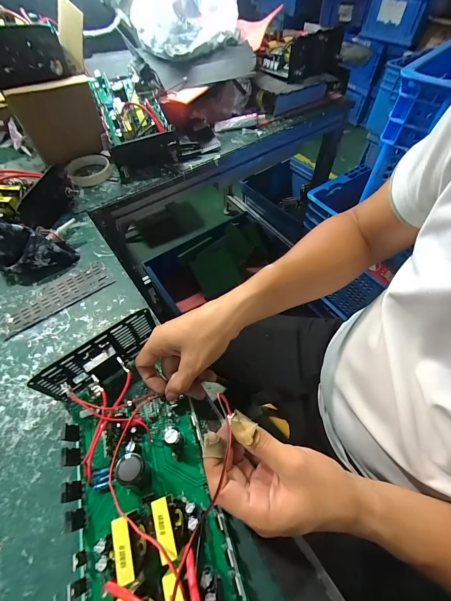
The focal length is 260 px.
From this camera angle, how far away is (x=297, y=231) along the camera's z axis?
118.8cm

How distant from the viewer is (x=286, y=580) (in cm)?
22.4

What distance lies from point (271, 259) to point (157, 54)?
731 mm

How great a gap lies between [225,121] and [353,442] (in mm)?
698

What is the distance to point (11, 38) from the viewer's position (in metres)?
0.413

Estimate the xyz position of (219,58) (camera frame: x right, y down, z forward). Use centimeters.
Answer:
(-1.4, -54.9, 60.1)

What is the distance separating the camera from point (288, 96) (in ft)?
2.038

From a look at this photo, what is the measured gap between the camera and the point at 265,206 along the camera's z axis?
1289 mm

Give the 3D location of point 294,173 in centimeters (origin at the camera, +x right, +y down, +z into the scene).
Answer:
(37.4, -69.0, 143.8)

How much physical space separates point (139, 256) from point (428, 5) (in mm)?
2086

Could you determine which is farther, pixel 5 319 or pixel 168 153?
pixel 168 153

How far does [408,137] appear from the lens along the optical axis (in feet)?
1.377

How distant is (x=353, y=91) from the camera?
1856mm

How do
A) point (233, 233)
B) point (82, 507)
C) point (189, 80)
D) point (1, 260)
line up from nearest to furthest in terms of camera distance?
point (82, 507) < point (1, 260) < point (189, 80) < point (233, 233)

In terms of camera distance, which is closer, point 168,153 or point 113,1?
point 168,153

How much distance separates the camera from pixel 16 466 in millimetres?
268

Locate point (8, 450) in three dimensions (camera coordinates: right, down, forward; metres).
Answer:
(-0.226, 0.157, 0.276)

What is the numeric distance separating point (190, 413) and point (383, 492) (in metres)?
0.193

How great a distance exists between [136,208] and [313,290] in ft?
1.327

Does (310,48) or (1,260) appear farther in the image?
(310,48)

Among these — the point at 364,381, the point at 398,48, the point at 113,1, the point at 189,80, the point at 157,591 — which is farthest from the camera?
the point at 398,48

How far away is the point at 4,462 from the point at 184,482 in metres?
0.185

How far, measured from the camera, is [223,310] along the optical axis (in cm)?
26.8
